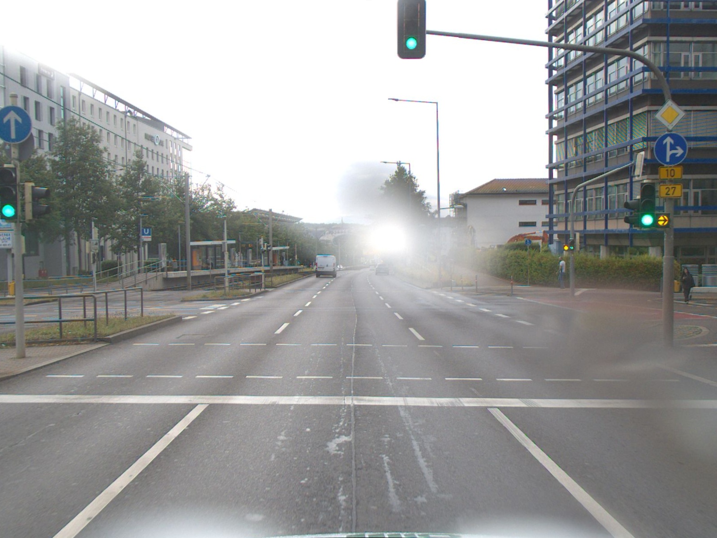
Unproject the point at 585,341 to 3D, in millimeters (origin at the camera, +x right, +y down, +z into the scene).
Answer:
(4696, 1430, 14893)

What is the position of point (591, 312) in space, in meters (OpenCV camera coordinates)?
(7.90, 1.42, 24.46)

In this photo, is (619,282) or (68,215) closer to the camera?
(619,282)

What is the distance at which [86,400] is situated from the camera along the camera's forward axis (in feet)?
27.0

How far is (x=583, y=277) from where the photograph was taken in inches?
1632

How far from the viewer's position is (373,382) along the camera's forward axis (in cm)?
967

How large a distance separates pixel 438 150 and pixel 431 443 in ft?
134

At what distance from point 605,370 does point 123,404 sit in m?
6.88

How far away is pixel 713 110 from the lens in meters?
42.5

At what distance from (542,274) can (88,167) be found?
48.6m

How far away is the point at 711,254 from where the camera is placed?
44.3m

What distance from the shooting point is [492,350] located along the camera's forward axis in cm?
1337

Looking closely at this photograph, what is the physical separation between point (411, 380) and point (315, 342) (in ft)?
16.1

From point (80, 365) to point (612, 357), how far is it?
8708 millimetres

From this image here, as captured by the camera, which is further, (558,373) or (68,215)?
(68,215)

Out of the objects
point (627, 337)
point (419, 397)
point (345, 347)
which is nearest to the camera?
point (419, 397)

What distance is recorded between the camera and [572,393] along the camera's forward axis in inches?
349

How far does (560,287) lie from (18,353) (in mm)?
32776

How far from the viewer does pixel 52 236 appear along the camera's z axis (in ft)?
233

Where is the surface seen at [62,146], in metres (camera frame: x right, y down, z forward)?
(-29.81, -11.77, 73.27)

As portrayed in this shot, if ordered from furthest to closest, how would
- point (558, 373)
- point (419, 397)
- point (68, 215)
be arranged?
point (68, 215) → point (558, 373) → point (419, 397)

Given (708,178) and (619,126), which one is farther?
(619,126)

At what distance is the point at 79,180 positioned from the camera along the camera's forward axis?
72546 millimetres
